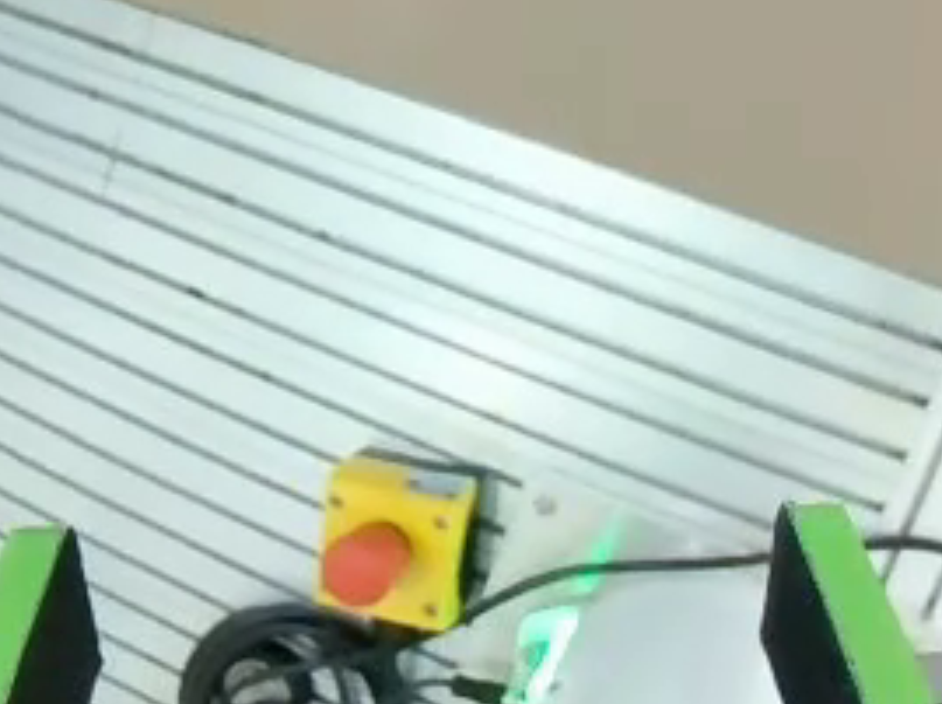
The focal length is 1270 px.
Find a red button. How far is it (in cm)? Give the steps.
Pixel: (365, 562)
Edges: (332, 595), (397, 531)
Size in the image = sqrt((397 - 332)**2 + (595 - 531)**2) = 91 px
True size ~ 4.6 cm
Depth = focal length * true size / size in the image = 1270 * 4.6 / 91 = 64.2 cm
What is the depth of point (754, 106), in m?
0.49
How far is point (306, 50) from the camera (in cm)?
54.4
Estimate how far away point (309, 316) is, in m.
0.71
